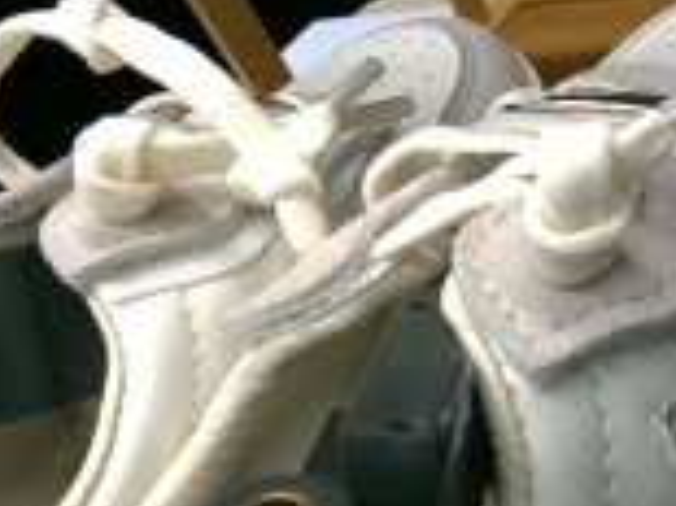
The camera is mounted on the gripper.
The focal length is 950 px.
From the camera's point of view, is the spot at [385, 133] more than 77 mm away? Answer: yes
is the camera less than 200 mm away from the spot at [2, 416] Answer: yes
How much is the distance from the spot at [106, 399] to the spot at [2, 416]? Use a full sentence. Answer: The spot at [106, 399] and the spot at [2, 416] sit about 26 mm from each other.
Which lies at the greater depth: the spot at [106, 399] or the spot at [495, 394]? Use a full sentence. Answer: Ranking the spot at [106, 399] and the spot at [495, 394] by depth, the farther comes out as the spot at [106, 399].
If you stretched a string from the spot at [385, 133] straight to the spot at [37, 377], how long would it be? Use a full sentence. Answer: In the real scene, the spot at [385, 133] and the spot at [37, 377] are separated by 61 mm, point to point.
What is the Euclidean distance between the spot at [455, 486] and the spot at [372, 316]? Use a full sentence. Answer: In the real scene, the spot at [455, 486] and the spot at [372, 316] are separated by 39 mm, point to point.
